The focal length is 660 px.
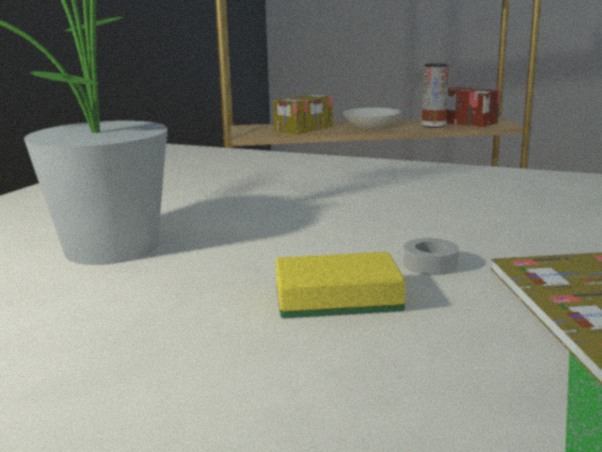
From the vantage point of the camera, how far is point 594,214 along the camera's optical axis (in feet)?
2.58

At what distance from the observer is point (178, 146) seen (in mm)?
1239

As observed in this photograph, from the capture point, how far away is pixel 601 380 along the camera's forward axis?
0.44 meters

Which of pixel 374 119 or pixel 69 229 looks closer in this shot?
pixel 69 229

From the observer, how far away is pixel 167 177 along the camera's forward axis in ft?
3.32

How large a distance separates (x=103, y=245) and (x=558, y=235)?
0.48m

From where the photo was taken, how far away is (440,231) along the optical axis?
0.74 metres

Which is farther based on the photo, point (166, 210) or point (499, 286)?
point (166, 210)

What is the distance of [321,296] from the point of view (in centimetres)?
54.0

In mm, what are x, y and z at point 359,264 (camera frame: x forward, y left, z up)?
(576, -51, -33)

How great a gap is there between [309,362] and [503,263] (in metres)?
0.24

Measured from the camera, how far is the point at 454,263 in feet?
2.06

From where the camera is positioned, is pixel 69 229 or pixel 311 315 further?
pixel 69 229

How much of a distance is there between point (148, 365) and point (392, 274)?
8.28 inches

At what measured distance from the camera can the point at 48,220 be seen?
81.7cm

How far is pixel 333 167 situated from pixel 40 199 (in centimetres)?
43.7

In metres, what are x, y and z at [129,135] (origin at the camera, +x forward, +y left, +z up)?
(0.658, 0.171, 0.090)
